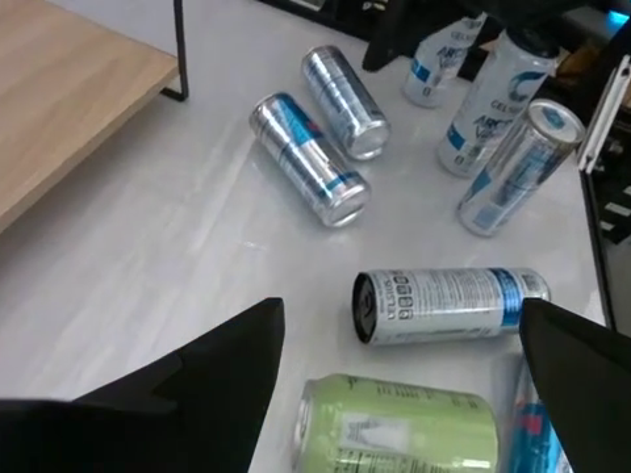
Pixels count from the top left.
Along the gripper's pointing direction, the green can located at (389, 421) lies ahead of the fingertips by 0.101 meters.
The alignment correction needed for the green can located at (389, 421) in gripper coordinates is 0.007 meters right and 0.128 meters down.
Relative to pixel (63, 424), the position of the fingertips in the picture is higher.
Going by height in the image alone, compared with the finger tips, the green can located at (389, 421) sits lower.
